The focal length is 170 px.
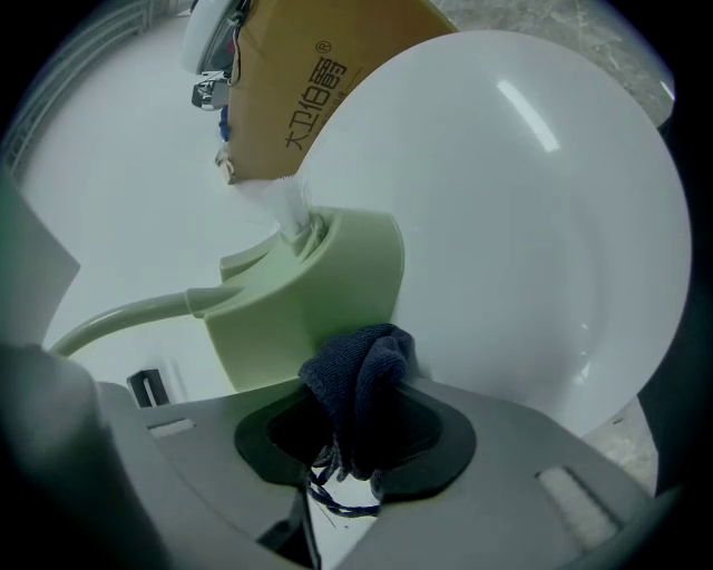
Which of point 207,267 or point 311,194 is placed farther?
point 207,267

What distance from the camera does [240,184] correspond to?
22.58 inches

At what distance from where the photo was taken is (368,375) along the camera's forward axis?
8.3 centimetres

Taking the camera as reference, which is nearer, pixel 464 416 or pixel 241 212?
pixel 464 416

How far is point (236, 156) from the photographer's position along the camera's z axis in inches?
17.43

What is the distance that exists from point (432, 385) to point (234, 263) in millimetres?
158

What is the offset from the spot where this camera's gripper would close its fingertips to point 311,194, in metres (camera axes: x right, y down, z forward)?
(-0.058, -0.189, 0.109)

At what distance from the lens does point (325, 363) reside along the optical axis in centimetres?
8.7

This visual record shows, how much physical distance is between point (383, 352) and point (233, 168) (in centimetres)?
80.8

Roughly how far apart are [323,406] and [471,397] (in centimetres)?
7.4

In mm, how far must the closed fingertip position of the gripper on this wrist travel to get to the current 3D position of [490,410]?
85

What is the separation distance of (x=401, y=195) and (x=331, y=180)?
11.0 cm

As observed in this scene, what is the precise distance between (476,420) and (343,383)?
64 millimetres

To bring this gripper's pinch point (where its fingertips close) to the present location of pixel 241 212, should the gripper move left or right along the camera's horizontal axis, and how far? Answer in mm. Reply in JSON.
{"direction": "left", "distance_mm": 475}

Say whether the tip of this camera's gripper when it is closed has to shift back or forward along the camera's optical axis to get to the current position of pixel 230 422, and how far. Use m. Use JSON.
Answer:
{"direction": "back", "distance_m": 0.065}

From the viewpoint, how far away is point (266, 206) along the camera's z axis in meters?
0.65

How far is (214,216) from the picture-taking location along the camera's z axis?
0.52m

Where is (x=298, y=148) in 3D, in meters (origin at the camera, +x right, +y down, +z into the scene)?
(-0.222, -0.533, 0.503)

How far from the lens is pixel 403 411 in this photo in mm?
74

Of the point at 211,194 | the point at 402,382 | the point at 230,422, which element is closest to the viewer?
the point at 230,422

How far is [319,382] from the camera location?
0.262 feet

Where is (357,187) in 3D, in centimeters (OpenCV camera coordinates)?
(0.0, -9.3, 13.9)

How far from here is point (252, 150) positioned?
1.462ft

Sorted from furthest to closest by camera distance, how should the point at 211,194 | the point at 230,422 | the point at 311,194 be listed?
1. the point at 211,194
2. the point at 311,194
3. the point at 230,422

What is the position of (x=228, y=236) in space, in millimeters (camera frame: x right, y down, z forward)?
(-506, -211, 553)

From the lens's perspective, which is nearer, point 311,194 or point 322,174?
point 322,174

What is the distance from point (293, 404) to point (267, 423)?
17 millimetres
